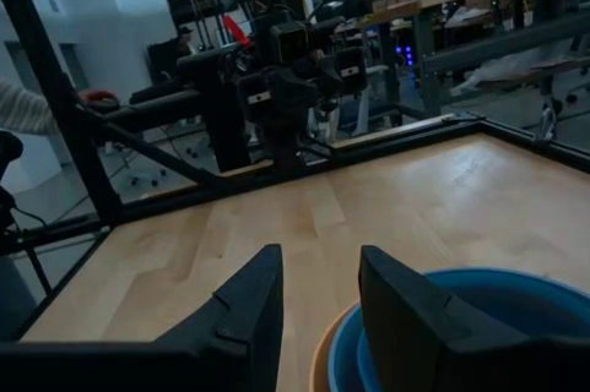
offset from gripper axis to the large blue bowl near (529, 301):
Right by 142 mm, down by 90 mm.
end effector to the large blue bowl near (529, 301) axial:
108 mm.
